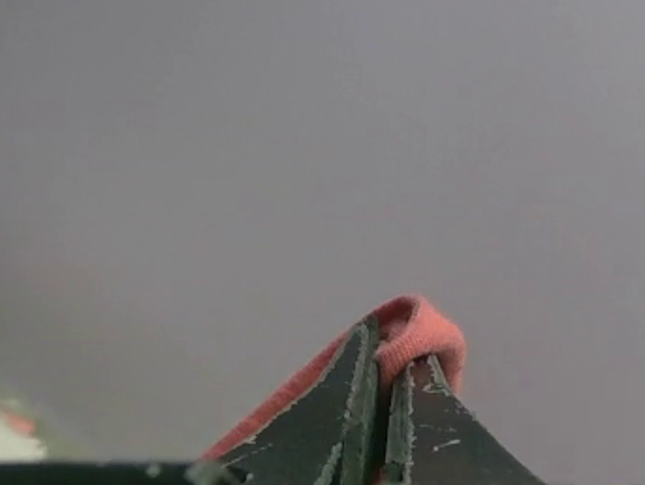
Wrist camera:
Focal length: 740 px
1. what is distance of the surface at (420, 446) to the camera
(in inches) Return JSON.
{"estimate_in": 3.3}
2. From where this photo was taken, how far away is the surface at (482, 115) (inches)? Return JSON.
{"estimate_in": 20.5}
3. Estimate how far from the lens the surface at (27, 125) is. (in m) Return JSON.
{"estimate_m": 0.614}
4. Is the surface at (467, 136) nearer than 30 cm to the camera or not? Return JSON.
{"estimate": false}
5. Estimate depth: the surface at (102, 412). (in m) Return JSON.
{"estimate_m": 0.729}
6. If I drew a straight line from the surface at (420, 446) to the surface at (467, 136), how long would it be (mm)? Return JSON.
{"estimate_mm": 465}
